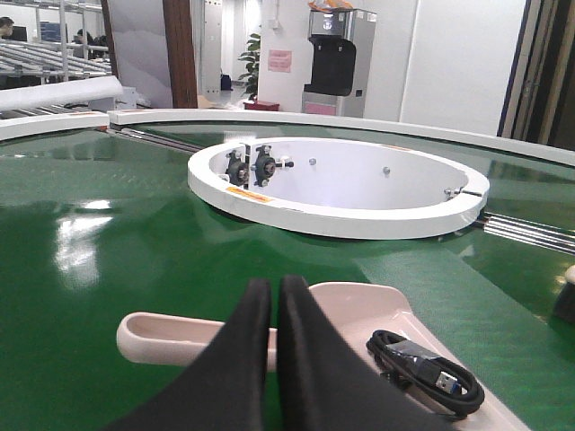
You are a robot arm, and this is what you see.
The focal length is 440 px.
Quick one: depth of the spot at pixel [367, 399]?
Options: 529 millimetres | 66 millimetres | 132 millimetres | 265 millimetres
66 millimetres
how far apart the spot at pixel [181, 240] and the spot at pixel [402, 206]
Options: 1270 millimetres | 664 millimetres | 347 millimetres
664 millimetres
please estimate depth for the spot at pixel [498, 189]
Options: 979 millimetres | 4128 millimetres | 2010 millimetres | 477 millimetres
979 millimetres
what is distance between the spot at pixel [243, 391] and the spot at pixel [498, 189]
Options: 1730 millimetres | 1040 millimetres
1040 millimetres
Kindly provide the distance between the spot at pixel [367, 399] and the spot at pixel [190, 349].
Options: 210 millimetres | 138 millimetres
210 millimetres
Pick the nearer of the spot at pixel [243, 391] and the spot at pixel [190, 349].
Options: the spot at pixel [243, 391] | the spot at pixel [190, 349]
the spot at pixel [243, 391]
